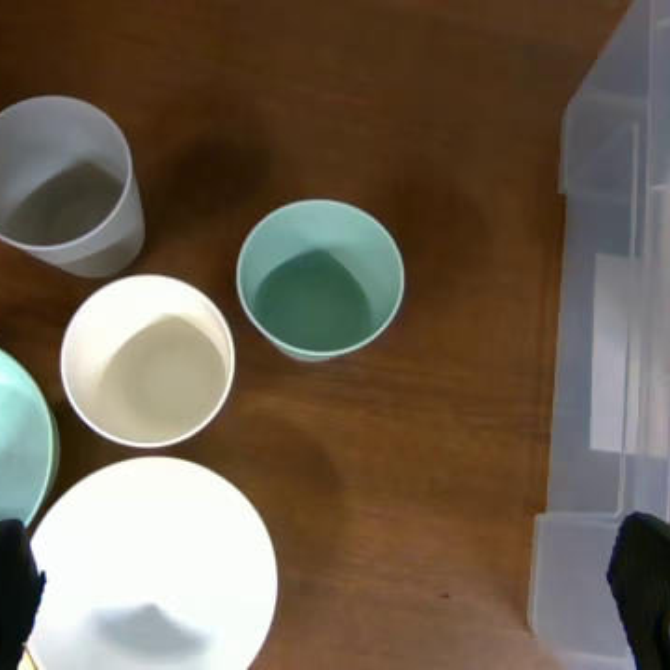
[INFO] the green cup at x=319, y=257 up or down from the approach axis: down
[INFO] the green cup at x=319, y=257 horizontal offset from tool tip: 0.007 meters left
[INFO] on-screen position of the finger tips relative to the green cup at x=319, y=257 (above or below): below
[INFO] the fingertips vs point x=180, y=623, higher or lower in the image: higher
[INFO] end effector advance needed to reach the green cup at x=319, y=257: 0.264 meters
